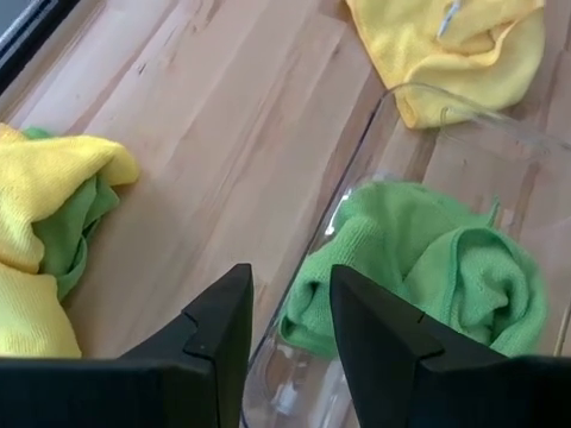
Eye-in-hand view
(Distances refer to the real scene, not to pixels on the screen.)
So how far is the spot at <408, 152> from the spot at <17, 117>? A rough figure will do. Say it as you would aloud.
Three hundred eighty millimetres
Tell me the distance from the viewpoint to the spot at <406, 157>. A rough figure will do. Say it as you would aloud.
Three hundred seventy-nine millimetres
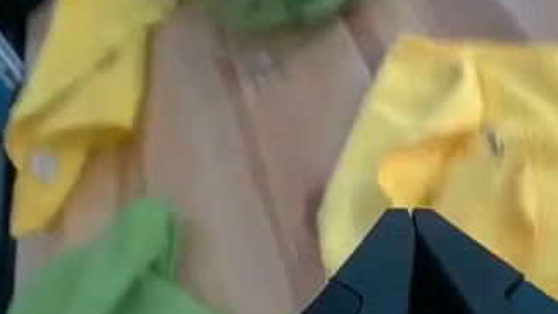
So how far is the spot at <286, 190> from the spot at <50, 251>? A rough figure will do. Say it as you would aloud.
Two hundred thirteen millimetres
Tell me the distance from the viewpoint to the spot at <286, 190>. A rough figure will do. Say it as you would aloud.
Three hundred forty-six millimetres
